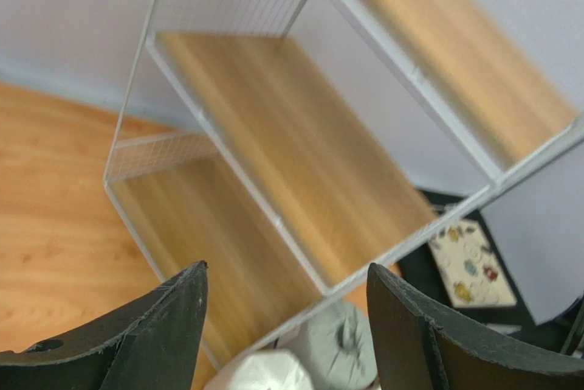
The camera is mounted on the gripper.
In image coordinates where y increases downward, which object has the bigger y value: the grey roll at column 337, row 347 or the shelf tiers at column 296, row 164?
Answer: the grey roll
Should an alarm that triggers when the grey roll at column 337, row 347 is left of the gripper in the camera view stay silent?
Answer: yes
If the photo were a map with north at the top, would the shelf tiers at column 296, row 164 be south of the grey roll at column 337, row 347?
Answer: no
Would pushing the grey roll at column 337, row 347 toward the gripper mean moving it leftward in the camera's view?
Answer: yes
